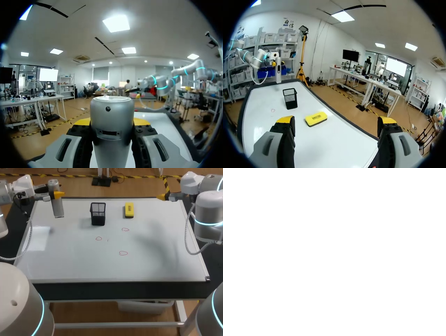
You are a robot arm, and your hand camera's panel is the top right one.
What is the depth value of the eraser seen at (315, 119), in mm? Depth: 310 mm.
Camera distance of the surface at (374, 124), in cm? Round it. I'd estimate 128 cm.
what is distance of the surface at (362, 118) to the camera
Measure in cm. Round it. 146 cm, roughly.
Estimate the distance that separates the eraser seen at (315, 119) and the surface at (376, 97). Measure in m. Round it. Roughly 2.71 m in a straight line.
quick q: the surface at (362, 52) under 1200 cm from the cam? Yes.
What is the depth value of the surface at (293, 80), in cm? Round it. 74 cm.
